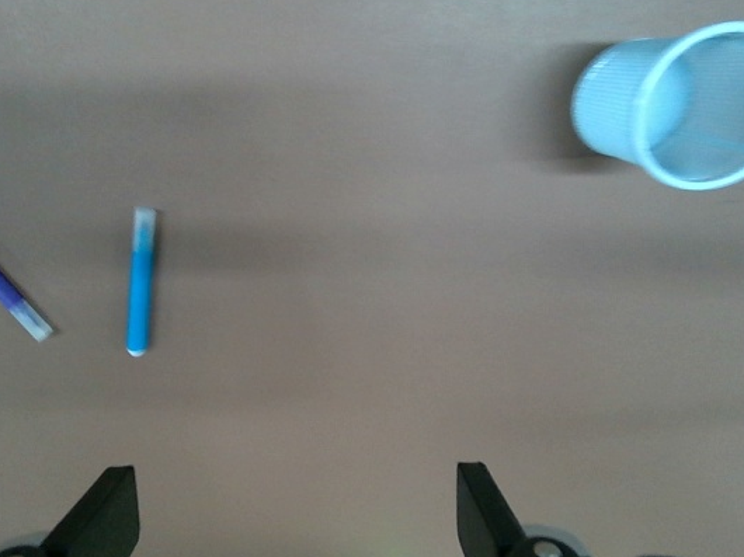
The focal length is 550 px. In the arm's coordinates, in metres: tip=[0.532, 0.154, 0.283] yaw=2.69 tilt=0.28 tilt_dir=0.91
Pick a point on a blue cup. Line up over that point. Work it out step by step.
Blue cup: at (684, 108)
Going straight down, the gripper lands at: (336, 214)
Offset right in the image ≈ 0.243 m
Offset up in the image ≈ 0.080 m
Image right, in the arm's axes = (cos(yaw), sin(yaw)) = (cos(2.69), sin(2.69)) = (-0.900, 0.436)
Image up, in the arm's axes = (-sin(yaw), cos(yaw)) = (-0.436, -0.900)
Move = offset right × image right + offset up × image up = 0.243 × (-0.900, 0.436) + 0.080 × (-0.436, -0.900) = (-0.254, 0.034) m
Target = tip + move = (0.532, 0.154) + (-0.254, 0.034) = (0.278, 0.188) m
Length of the move = √((-0.254)² + 0.034²) = 0.256 m
Already lined up (within 0.02 m)? 0.256 ≥ 0.02, so no
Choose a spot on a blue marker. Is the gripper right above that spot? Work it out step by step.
Blue marker: at (143, 216)
Going straight down, the gripper lands at: (336, 214)
Offset right in the image ≈ -0.152 m
Offset up in the image ≈ -0.001 m
Image right, in the arm's axes = (cos(yaw), sin(yaw)) = (cos(2.69), sin(2.69)) = (-0.900, 0.436)
Image up, in the arm's axes = (-sin(yaw), cos(yaw)) = (-0.436, -0.900)
Move = offset right × image right + offset up × image up = -0.152 × (-0.900, 0.436) + (-0.001) × (-0.436, -0.900) = (0.137, -0.065) m
Target = tip + move = (0.532, 0.154) + (0.137, -0.065) = (0.669, 0.089) m
Length of the move = √(0.137² + (-0.065)²) = 0.152 m
Lined up (within 0.02 m)? 0.152 ≥ 0.02, so no
